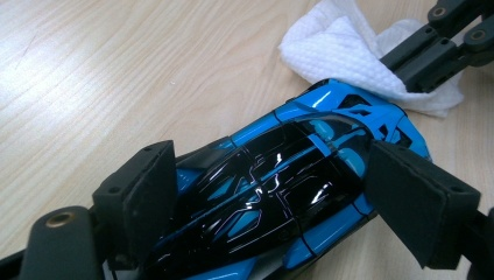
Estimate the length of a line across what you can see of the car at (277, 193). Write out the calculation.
True span ≈ 5.9 cm
Edges: (243, 129), (313, 261)
Span in the image = √((313 - 243)² + (261 - 129)²) = 149 px
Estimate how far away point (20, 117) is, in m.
0.16
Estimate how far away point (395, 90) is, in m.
0.12
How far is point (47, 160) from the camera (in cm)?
14.1
